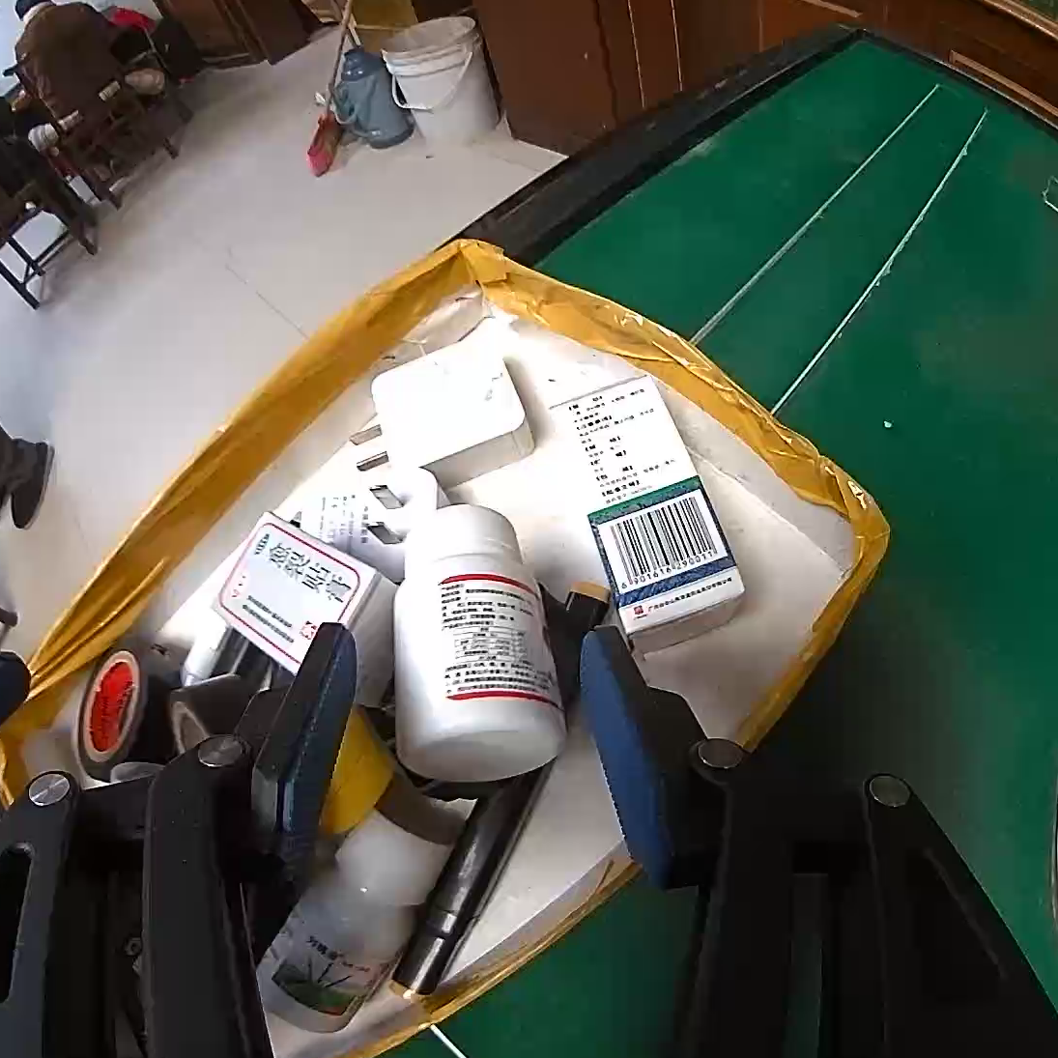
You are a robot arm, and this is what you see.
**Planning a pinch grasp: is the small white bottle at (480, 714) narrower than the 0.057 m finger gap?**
Yes

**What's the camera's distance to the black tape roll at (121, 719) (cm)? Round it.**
Its depth is about 17 cm.

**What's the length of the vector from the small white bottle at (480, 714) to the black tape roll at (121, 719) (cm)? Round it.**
I'd say 14 cm.

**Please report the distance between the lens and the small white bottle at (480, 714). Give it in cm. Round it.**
11 cm.

